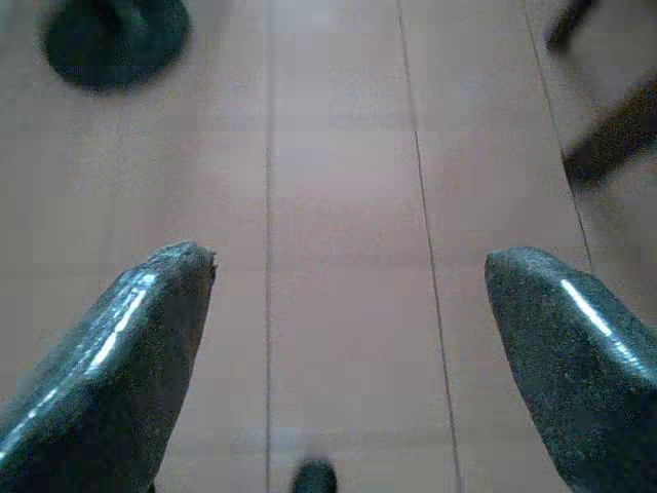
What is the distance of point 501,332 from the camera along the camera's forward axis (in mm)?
96

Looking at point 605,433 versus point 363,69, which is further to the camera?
point 363,69

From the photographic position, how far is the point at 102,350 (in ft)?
0.198

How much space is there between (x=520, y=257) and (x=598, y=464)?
0.126 ft

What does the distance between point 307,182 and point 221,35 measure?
397mm

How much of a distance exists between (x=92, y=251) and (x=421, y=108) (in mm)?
689

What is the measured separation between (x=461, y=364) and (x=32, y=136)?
0.937 metres

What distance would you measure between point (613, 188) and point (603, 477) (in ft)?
3.033

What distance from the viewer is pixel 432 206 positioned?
77.7 centimetres

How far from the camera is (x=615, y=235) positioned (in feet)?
2.615

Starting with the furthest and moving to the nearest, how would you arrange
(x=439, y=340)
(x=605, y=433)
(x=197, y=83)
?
(x=197, y=83), (x=439, y=340), (x=605, y=433)

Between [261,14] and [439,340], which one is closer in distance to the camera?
[439,340]

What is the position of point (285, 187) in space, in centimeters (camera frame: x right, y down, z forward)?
(-8.2, -10.1, 78.5)

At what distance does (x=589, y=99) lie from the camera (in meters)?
0.847

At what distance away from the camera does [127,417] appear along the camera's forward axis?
0.205 feet

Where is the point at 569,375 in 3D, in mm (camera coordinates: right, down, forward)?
(40, 22, 69)

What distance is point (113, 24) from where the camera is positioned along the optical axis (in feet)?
2.766

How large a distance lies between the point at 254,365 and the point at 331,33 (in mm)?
692

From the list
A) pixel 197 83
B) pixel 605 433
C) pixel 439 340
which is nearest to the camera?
pixel 605 433

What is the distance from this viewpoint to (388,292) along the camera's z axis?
2.388 feet

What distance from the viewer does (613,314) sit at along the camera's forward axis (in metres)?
0.065

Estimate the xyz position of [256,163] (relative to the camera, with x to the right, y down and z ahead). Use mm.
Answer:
(-141, -148, 801)

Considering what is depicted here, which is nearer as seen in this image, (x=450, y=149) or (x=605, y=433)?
(x=605, y=433)
